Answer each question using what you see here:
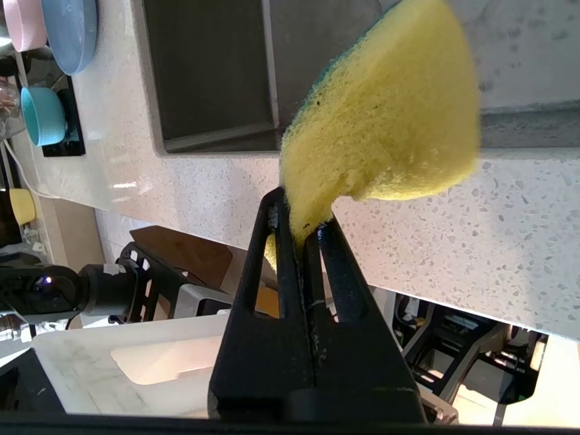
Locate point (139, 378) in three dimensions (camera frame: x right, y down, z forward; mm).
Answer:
(-129, 138, 326)

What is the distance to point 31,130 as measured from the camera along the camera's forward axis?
78.6cm

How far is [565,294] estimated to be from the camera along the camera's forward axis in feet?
0.76

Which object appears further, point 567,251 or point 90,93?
point 90,93

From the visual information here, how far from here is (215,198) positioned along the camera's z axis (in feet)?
1.48

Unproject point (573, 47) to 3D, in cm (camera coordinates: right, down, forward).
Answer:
(24.7, -14.9, 36.2)

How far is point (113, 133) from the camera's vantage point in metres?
0.60

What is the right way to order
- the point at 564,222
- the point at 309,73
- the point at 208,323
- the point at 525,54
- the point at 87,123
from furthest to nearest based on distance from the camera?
the point at 87,123
the point at 309,73
the point at 208,323
the point at 525,54
the point at 564,222

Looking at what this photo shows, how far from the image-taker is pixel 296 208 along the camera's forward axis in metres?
0.12

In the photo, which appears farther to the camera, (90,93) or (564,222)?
(90,93)

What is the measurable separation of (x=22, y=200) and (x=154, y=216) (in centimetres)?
101.2

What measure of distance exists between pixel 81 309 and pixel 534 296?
605mm

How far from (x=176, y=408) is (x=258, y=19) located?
0.54 metres

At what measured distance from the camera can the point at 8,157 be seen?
1.22 metres

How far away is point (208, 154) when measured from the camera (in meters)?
0.45

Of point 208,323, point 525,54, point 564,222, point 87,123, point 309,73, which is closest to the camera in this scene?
point 564,222

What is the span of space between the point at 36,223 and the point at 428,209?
4.745 feet

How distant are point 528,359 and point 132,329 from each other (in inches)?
40.69

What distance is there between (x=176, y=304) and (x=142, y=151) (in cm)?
24.1

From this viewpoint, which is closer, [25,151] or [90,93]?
[90,93]

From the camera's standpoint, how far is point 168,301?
64.2 centimetres

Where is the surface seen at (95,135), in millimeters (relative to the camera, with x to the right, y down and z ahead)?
(-343, -146, 661)

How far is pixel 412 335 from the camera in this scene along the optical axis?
111.3 cm
